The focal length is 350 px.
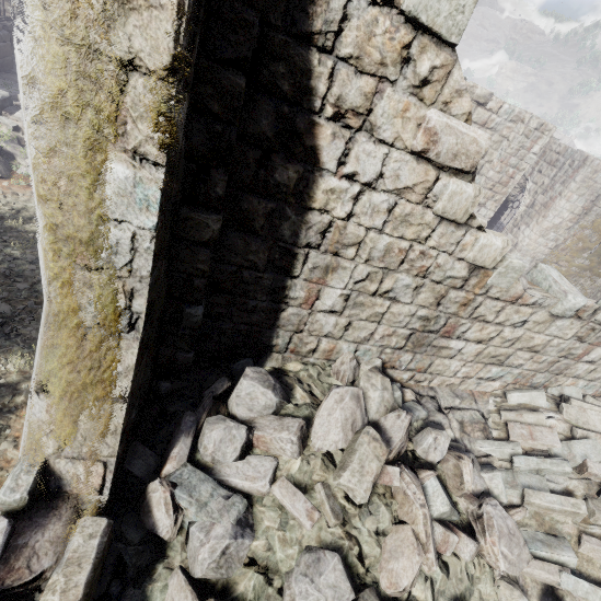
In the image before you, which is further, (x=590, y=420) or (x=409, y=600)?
(x=590, y=420)

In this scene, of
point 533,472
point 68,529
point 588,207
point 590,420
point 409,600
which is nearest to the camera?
point 68,529

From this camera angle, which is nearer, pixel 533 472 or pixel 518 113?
pixel 533 472

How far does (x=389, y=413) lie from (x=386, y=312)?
4.23 feet

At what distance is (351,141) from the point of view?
315 cm

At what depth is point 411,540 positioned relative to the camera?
3079 mm

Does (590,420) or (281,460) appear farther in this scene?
(590,420)

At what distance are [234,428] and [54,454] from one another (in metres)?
1.40

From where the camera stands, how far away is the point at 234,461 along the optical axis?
11.1 ft

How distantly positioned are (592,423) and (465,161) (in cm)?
504

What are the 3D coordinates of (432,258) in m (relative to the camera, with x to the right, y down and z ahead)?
(1.59, -0.49, 4.12)

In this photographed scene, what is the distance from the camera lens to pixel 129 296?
98.9 inches

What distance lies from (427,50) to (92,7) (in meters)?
2.38

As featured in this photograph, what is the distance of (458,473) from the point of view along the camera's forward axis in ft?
13.3

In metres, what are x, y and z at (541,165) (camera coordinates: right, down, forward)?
(11.22, -6.24, 15.79)

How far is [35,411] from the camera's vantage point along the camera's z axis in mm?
2564

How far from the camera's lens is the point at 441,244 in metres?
4.00

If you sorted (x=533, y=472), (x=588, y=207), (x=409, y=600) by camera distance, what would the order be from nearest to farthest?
(x=409, y=600) < (x=533, y=472) < (x=588, y=207)

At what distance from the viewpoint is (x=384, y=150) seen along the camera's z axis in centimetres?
324

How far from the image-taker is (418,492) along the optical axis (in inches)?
129

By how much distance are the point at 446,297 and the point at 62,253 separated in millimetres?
4116

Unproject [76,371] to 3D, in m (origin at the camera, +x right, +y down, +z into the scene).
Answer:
(-1.50, 0.48, 2.43)

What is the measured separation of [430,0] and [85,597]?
4662 millimetres
